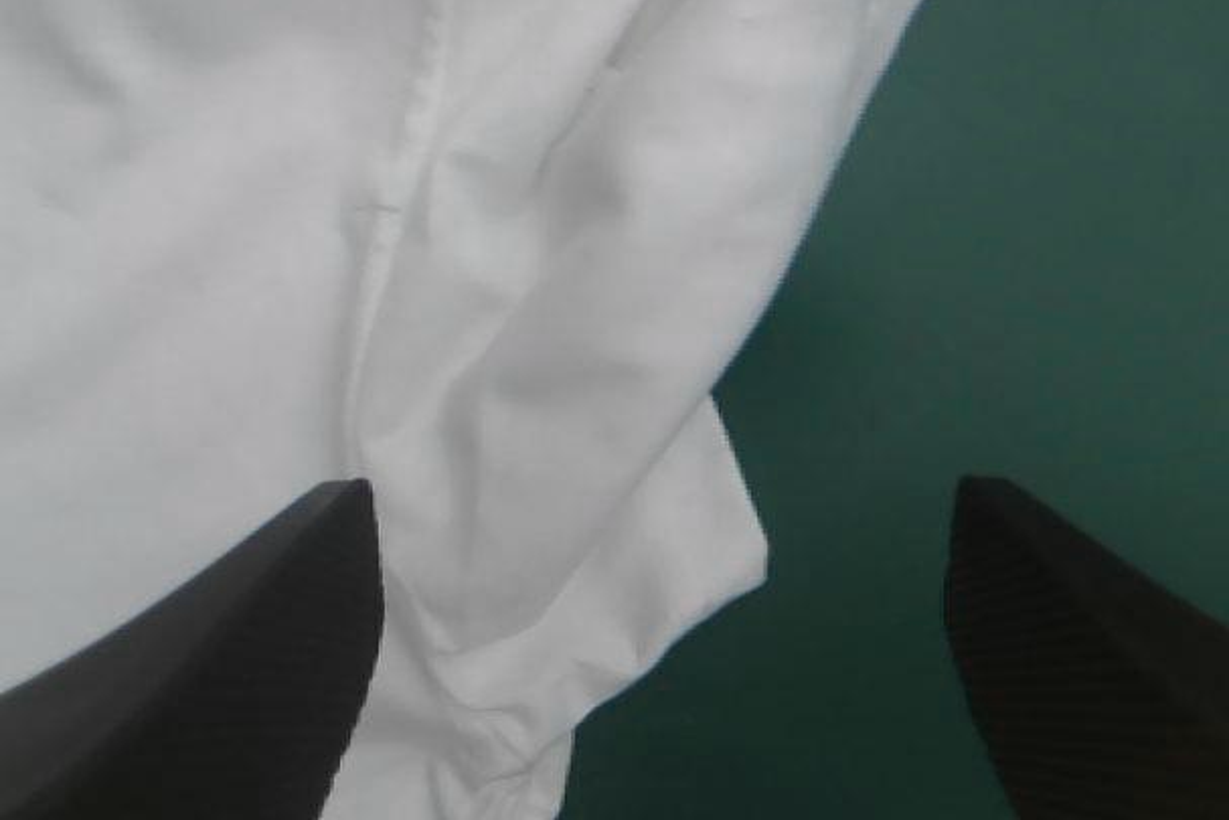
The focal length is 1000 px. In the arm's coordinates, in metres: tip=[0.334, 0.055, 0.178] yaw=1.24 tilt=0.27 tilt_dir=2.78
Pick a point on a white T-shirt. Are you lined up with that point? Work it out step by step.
White T-shirt: pixel (416, 160)
Spot straight below the gripper: (648, 414)
Error right in the image ≈ -0.051 m
Error up in the image ≈ 0.049 m
Image right, in the arm's axes = (cos(yaw), sin(yaw)) = (cos(1.24), sin(1.24)) = (0.325, 0.946)
Image up, in the arm's axes = (-sin(yaw), cos(yaw)) = (-0.946, 0.325)
Move = error right * image right + error up * image up = -0.051 * (0.325, 0.946) + 0.049 * (-0.946, 0.325) = (-0.063, -0.032) m
New position = tip + move = (0.334, 0.055) + (-0.063, -0.032) = (0.271, 0.023) m
Distance to move = sqrt((-0.063)^2 + (-0.032)^2) = 0.071 m
Lined up (within 0.02 m)? 0.071 >= 0.02, so no
